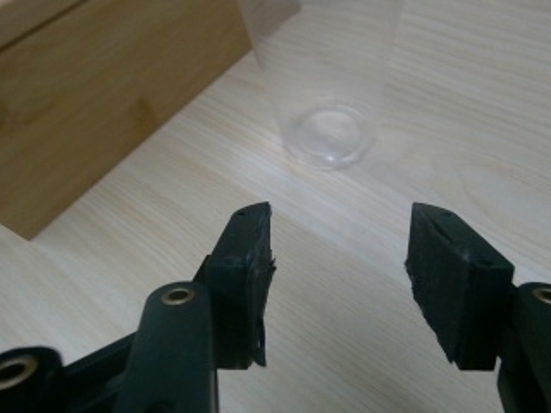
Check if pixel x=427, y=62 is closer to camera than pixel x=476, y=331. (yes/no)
no
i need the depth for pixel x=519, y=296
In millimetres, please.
63
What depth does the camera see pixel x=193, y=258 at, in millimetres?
173
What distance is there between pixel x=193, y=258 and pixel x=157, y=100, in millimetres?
96
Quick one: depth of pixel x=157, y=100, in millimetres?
213
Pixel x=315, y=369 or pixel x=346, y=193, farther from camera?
pixel x=346, y=193
